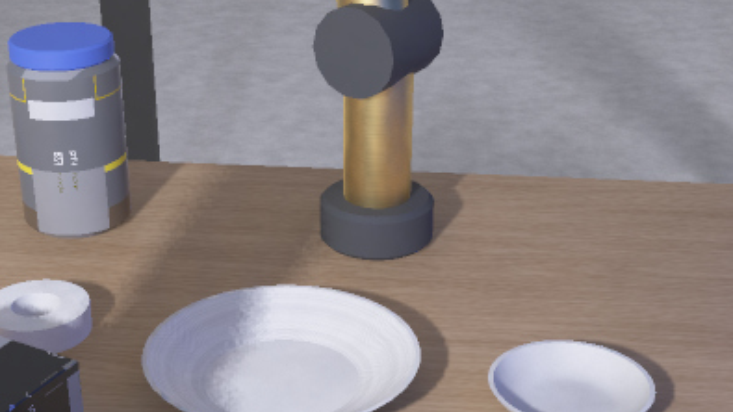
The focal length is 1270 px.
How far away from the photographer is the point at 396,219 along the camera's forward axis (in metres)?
0.908

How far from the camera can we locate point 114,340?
81.5 centimetres

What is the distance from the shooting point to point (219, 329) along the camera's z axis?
80.6cm

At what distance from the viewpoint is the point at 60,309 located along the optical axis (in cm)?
81.3

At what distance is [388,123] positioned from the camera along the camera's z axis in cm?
89.4

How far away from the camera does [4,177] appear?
3.457ft

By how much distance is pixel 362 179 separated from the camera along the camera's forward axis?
35.94 inches
